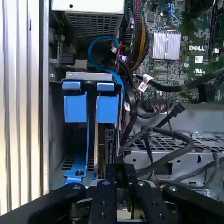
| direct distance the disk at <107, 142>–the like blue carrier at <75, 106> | 4.9 centimetres |
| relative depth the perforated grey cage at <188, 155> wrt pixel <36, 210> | 16.4 centimetres |
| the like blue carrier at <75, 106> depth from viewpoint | 17.5 centimetres |
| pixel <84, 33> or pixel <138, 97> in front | pixel <84, 33> |
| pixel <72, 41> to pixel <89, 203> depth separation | 9.5 centimetres |
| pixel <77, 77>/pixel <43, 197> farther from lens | pixel <77, 77> |
